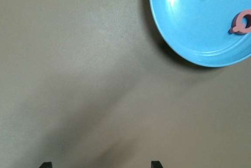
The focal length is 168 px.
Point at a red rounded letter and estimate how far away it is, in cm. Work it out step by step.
Position in the image: (241, 22)
Endpoints: (239, 12), (239, 34)
Apparent span = 34 - 12 = 22 px
Physical span ≈ 3.0 cm
Distance from the camera = focal length · physical span / apparent span = 168 · 3.0 / 22 = 22.9 cm
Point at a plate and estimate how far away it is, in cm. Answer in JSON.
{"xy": [189, 32], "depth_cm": 24.0}
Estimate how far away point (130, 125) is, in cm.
26.3
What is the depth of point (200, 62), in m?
0.23
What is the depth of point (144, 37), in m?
0.24
